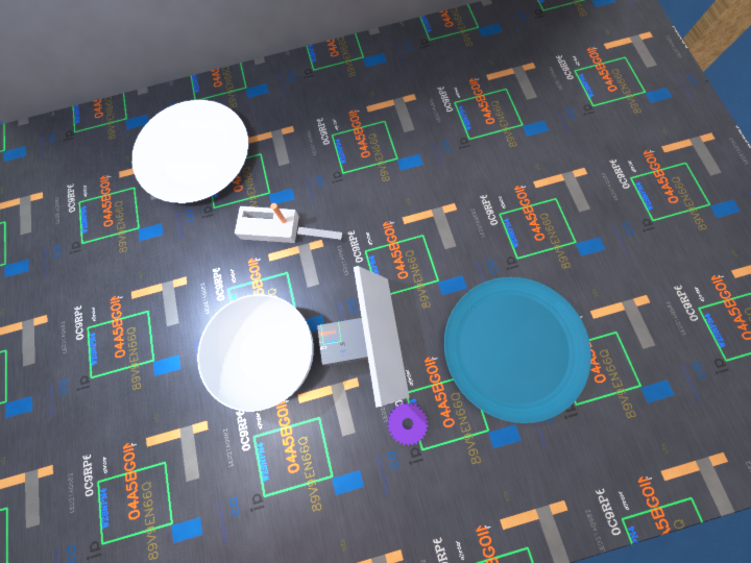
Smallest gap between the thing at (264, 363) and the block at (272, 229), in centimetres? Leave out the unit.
9.0
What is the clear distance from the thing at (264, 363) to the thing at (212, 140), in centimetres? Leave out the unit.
17.0
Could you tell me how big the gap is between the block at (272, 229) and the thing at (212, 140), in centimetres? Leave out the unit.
3.9
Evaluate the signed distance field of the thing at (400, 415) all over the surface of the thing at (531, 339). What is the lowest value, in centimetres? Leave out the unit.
5.0
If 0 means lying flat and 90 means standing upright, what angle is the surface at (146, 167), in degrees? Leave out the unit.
25
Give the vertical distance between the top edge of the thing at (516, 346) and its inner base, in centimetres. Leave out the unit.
1.0
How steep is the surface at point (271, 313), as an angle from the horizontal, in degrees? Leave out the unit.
45
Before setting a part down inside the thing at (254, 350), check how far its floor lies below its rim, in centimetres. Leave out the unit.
4.9
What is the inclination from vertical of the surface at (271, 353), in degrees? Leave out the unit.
90
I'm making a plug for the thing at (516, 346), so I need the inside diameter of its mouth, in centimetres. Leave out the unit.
17.2
